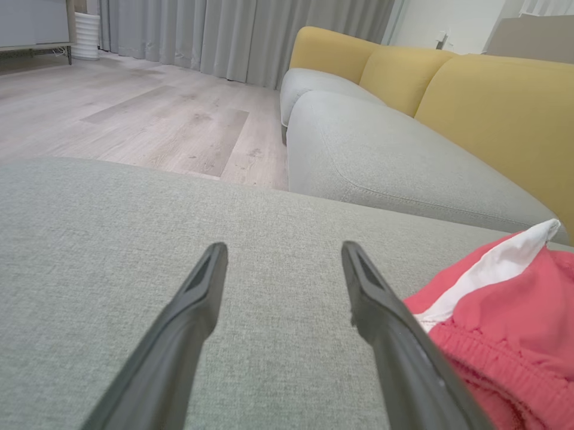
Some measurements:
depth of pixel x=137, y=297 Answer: Around 16.9 cm
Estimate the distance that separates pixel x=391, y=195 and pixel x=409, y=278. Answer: Around 32.2 cm
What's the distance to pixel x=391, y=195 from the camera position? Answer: Around 53.5 cm
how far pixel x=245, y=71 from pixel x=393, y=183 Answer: Around 320.8 cm
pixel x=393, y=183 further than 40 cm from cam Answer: Yep
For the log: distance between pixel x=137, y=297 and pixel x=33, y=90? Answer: Around 205.1 cm
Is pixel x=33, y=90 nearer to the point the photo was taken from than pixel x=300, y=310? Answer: Nope
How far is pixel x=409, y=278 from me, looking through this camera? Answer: Around 23.8 cm
